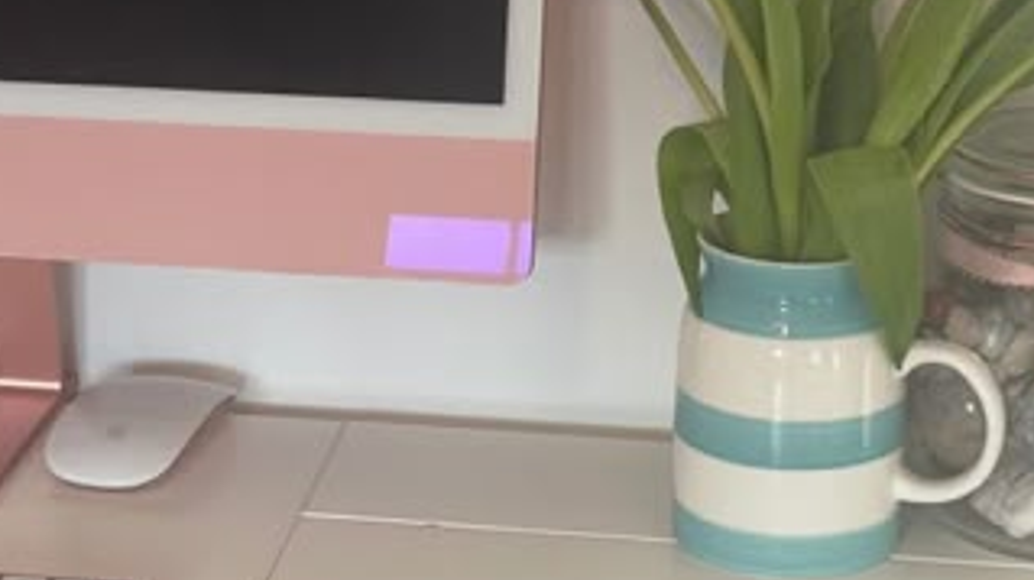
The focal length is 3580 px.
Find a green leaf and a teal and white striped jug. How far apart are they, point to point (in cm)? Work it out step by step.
Green leaf: at (747, 8), depth: about 133.1 cm
Teal and white striped jug: at (802, 422), depth: about 132.6 cm
Offset in the image plane: about 15.5 cm
Depth offset = 133.1 - 132.6 = 0.5 cm
Straight-line distance = sqrt(offset in the image plane^2 + depth offset^2) = sqrt(15.5^2 + 0.5^2) = 15.5 cm
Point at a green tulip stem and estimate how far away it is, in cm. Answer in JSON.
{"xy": [724, 21], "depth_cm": 132.0}
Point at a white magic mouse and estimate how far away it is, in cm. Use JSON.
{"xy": [131, 429], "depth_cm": 146.0}
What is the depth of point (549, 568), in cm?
136.0
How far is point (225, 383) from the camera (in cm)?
152.6
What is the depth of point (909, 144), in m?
1.332
